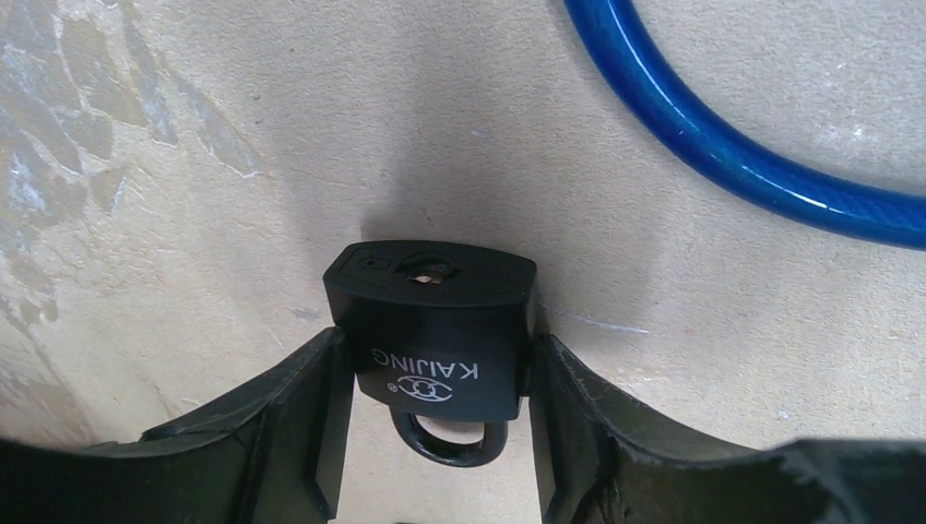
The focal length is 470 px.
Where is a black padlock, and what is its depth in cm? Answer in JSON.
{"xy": [432, 300], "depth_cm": 11.8}
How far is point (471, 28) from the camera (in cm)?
11.0
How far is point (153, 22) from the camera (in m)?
0.12
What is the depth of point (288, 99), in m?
0.13
